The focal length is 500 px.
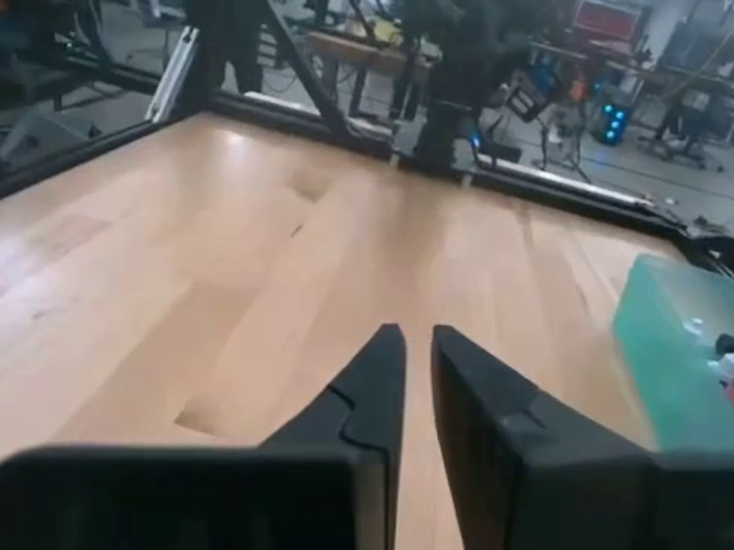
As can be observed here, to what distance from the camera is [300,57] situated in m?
0.70

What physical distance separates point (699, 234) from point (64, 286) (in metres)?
0.76

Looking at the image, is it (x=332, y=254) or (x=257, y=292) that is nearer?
(x=257, y=292)

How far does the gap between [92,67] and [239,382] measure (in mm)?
745

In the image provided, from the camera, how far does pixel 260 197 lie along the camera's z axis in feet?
1.71

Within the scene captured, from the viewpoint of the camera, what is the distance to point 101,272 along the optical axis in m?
0.35

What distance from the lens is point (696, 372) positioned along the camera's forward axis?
31.5 cm

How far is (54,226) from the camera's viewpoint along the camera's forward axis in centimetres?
38.2

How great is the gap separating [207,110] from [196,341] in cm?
54.1

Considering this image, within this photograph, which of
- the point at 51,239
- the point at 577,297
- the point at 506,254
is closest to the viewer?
the point at 51,239

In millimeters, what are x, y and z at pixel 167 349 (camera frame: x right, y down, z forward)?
(-121, 45, 297)

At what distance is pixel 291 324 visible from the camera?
34.6cm

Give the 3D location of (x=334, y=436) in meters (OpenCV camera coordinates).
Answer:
(-0.004, 0.020, 0.061)

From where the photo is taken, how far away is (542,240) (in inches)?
23.71

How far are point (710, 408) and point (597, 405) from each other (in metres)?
0.07

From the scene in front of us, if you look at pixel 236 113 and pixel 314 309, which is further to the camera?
pixel 236 113

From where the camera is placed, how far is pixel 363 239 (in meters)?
0.49

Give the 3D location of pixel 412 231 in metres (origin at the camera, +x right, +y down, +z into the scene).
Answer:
(0.049, -0.047, 0.538)

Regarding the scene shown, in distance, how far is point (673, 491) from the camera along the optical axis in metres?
0.04

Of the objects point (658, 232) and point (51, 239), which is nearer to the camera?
point (51, 239)

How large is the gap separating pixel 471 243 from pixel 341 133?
0.979 feet

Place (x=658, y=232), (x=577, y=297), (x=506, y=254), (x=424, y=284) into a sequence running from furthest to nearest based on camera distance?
(x=658, y=232)
(x=506, y=254)
(x=577, y=297)
(x=424, y=284)

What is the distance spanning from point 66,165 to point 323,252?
0.889 ft
